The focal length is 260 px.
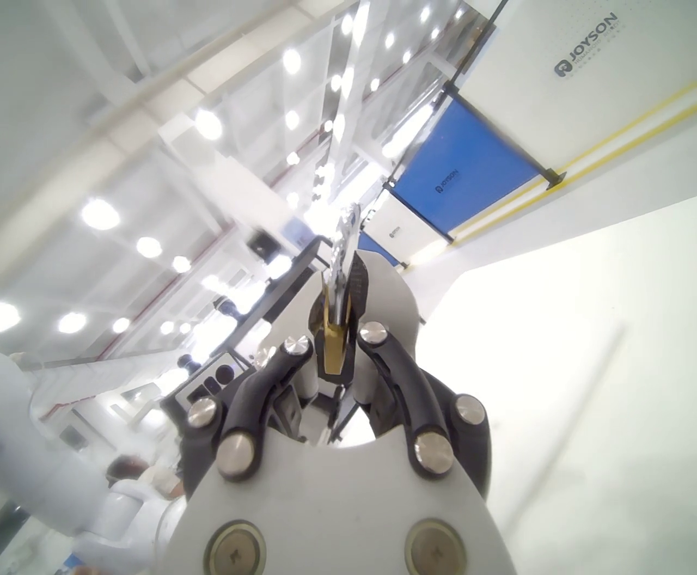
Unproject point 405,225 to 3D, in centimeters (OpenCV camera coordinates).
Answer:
(78.8, -64.1, 333.9)

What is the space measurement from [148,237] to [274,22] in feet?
10.141

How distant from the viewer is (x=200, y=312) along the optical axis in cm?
578.4

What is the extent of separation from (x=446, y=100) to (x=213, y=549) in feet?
8.471

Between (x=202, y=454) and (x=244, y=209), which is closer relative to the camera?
(x=202, y=454)

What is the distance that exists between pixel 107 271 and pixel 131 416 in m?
3.068

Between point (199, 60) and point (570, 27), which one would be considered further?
point (199, 60)

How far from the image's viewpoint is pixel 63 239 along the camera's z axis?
8.563 ft

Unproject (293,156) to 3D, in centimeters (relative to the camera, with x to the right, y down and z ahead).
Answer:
(-91.1, -217.5, 473.7)

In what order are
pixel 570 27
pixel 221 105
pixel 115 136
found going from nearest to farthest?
pixel 570 27, pixel 115 136, pixel 221 105

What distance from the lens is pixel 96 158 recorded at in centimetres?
212.3

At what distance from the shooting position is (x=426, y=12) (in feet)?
13.263

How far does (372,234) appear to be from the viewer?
152.33 inches

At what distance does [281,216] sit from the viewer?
256.2cm

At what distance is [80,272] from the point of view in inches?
120.43

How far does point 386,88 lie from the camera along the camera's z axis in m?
4.941

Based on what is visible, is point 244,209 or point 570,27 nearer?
point 570,27

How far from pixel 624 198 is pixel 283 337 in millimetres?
1835

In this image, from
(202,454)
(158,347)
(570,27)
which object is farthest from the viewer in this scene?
(158,347)

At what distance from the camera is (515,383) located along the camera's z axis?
1.039ft

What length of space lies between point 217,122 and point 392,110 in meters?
3.878

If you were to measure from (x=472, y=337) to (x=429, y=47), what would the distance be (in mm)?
6390

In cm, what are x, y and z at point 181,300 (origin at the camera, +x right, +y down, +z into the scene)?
(-324.7, 49.2, 516.4)
